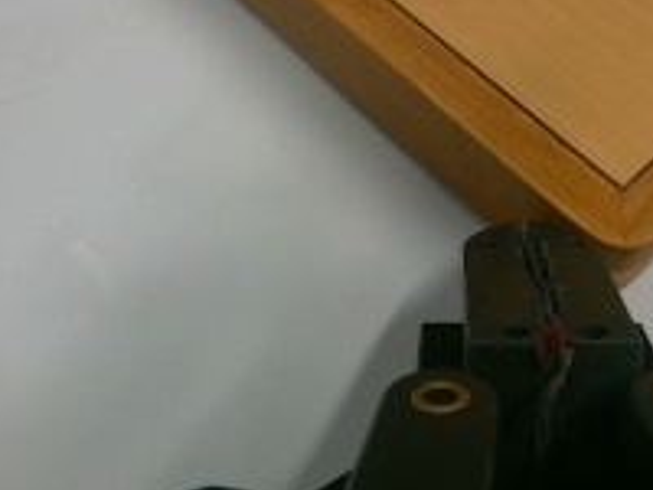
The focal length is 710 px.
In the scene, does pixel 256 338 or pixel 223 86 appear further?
pixel 223 86

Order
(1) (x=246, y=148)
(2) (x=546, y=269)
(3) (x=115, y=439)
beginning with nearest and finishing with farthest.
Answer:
(2) (x=546, y=269), (3) (x=115, y=439), (1) (x=246, y=148)

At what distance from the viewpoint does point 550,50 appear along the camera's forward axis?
10.2 cm

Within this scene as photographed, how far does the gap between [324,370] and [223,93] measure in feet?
0.187

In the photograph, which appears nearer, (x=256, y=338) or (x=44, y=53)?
(x=256, y=338)

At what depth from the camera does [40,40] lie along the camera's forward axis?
5.76 inches

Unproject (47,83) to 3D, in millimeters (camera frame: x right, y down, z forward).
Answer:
(-50, -30, 142)

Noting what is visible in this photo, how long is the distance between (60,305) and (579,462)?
3.39 inches

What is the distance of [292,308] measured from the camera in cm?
11.6

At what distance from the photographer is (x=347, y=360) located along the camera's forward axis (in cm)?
11.1

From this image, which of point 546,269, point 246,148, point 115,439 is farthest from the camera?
point 246,148

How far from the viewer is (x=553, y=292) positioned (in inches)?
2.98

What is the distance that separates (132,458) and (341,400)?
3.1cm

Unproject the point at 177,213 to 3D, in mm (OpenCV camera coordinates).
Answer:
(-24, -5, 126)

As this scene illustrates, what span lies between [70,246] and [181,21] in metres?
0.050

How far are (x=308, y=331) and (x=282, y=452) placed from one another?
1.9cm

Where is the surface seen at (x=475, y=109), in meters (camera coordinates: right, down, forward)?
(0.021, -0.019, 0.100)

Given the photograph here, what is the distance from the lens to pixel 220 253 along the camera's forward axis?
0.122m

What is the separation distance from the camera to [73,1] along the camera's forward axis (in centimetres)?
15.0

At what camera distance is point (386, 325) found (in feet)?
0.370

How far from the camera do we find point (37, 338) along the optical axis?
119mm

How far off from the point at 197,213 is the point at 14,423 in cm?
4.1
